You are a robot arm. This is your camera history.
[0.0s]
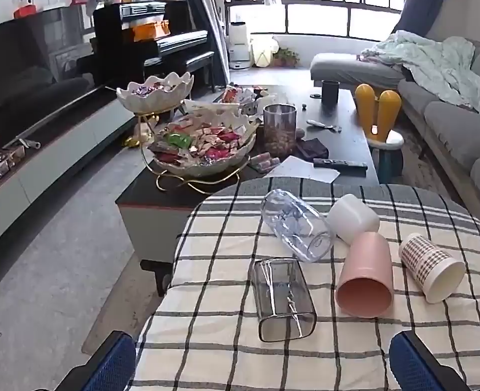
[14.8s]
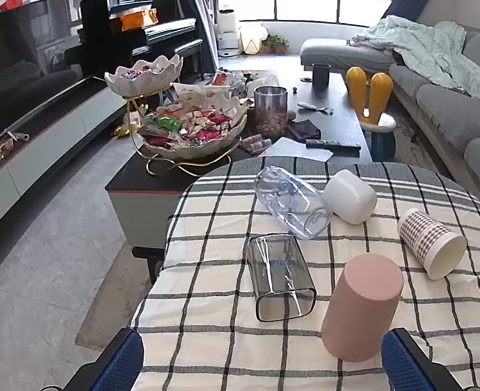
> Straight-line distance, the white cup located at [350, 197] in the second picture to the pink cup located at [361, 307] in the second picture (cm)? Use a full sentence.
Measured in 3D, the distance from the white cup located at [350, 197] in the second picture to the pink cup located at [361, 307] in the second picture is 21.9 cm.
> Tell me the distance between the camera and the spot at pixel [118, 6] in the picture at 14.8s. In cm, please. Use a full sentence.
The spot at pixel [118, 6] in the picture at 14.8s sits 204.8 cm from the camera.
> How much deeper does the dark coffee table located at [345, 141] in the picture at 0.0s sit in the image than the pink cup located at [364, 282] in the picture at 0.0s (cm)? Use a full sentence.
The depth of the dark coffee table located at [345, 141] in the picture at 0.0s minus the depth of the pink cup located at [364, 282] in the picture at 0.0s comes out to 66.8 cm.
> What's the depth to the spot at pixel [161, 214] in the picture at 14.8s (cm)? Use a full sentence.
The spot at pixel [161, 214] in the picture at 14.8s has a depth from the camera of 77.5 cm.
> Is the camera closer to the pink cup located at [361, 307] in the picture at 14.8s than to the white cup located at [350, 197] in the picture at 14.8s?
yes
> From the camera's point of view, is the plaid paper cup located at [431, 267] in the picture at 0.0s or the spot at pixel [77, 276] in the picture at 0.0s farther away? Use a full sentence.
Comparing how far the spot at pixel [77, 276] in the picture at 0.0s and the plaid paper cup located at [431, 267] in the picture at 0.0s are from the camera, the farther is the spot at pixel [77, 276] in the picture at 0.0s.
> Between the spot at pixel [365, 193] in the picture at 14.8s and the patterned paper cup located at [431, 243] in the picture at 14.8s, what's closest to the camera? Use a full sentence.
Checking the spot at pixel [365, 193] in the picture at 14.8s against the patterned paper cup located at [431, 243] in the picture at 14.8s, the one with less depth is the patterned paper cup located at [431, 243] in the picture at 14.8s.
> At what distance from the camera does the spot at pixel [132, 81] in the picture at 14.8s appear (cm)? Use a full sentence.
The distance from the camera to the spot at pixel [132, 81] in the picture at 14.8s is 61.9 cm.
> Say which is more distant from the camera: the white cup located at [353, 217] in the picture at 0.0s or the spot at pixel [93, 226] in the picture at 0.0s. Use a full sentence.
Of the white cup located at [353, 217] in the picture at 0.0s and the spot at pixel [93, 226] in the picture at 0.0s, the more remote from the camera is the spot at pixel [93, 226] in the picture at 0.0s.
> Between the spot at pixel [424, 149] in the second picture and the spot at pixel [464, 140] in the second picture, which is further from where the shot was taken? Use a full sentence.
For the spot at pixel [464, 140] in the second picture versus the spot at pixel [424, 149] in the second picture, the deeper object is the spot at pixel [424, 149] in the second picture.
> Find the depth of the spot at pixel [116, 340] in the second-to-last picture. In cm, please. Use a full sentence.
The spot at pixel [116, 340] in the second-to-last picture sits 8.9 cm from the camera.
